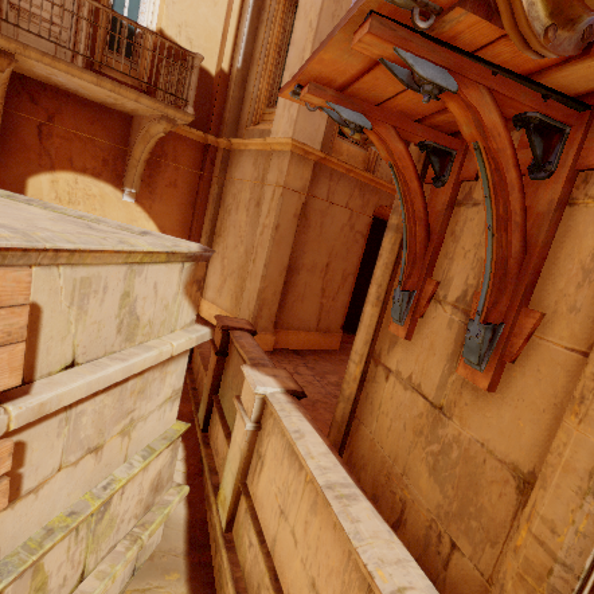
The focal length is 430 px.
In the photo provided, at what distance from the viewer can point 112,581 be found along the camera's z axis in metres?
3.92

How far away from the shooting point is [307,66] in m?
2.73

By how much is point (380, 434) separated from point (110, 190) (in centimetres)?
947

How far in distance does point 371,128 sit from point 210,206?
30.4 ft

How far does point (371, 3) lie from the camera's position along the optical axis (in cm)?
187

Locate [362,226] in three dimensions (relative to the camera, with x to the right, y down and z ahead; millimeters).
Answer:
(1738, -1768, 11390)

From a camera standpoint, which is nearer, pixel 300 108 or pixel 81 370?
pixel 81 370

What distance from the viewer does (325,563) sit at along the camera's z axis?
8.93 ft

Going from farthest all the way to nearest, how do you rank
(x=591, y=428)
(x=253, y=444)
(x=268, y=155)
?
1. (x=268, y=155)
2. (x=253, y=444)
3. (x=591, y=428)

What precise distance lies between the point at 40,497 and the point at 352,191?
30.7 feet

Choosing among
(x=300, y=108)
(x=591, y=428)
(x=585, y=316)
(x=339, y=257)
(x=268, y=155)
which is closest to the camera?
(x=591, y=428)

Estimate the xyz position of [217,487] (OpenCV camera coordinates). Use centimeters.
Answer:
(-105, 255, 553)

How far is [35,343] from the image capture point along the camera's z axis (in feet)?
8.83

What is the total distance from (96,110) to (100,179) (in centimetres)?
140

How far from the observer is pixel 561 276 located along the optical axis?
2126 millimetres

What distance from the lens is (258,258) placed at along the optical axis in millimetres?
9876

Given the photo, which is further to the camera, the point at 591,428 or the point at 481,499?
the point at 481,499

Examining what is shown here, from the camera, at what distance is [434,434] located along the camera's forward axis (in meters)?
2.79

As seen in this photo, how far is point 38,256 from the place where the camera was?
2529 mm

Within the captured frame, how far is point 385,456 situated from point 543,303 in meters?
1.80

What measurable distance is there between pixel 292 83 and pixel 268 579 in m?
3.93

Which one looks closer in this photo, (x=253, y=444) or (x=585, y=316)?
(x=585, y=316)

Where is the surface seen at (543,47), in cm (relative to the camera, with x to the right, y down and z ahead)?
(91, -90, 164)
